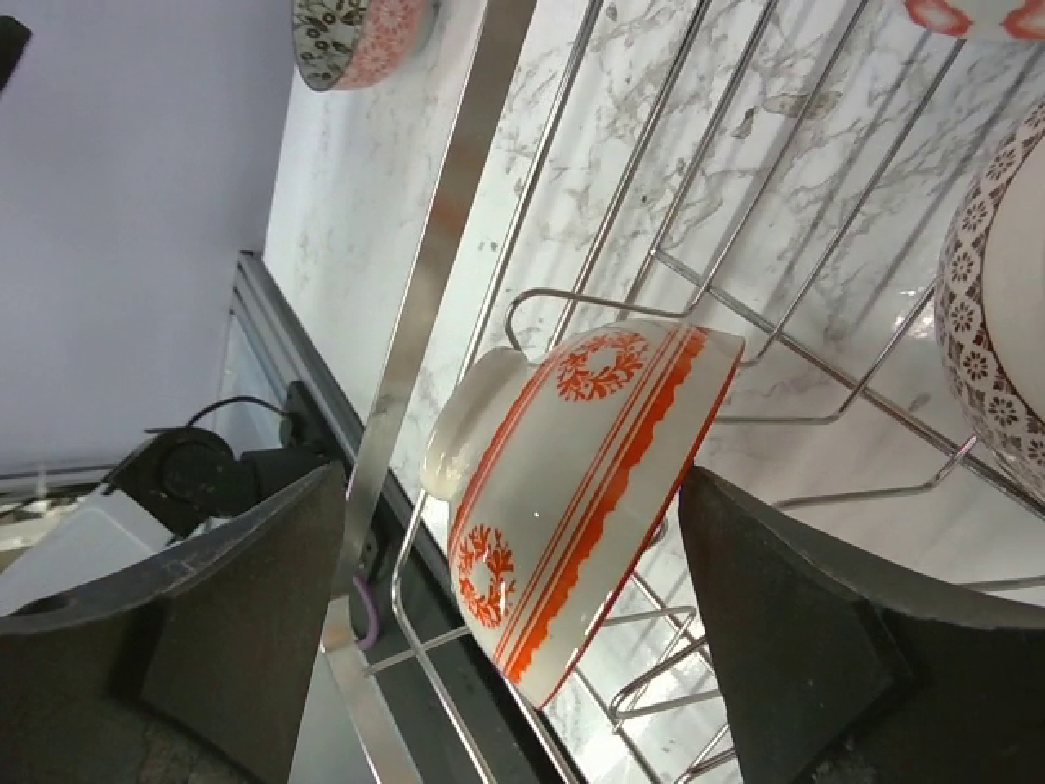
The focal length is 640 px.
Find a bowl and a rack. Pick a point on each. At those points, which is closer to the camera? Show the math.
Bowl: pixel (557, 458), depth ~ 13.4 cm
Rack: pixel (967, 461), depth ~ 18.1 cm
Comparison: 13.4 < 18.1
Closer: bowl
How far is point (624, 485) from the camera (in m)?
0.125
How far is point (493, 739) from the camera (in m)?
0.363
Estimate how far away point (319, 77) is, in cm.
39.0
